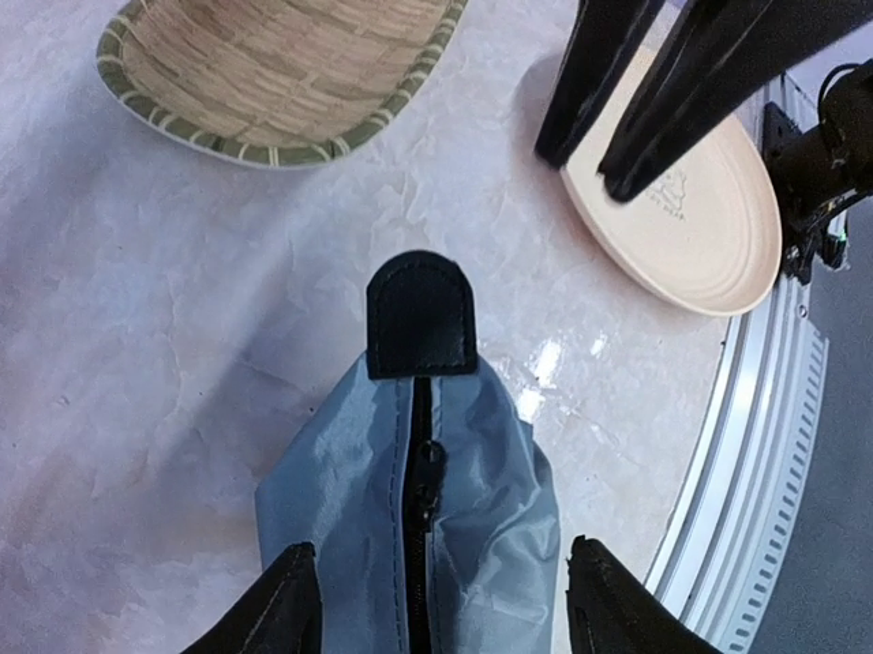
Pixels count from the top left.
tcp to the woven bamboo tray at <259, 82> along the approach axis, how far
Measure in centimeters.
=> Approximately 18.9 centimeters
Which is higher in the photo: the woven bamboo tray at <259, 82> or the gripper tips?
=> The woven bamboo tray at <259, 82>
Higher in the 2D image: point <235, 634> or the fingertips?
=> The fingertips
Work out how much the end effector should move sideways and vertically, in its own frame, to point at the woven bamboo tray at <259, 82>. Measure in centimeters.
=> Left 9.3 centimeters, up 10.7 centimeters
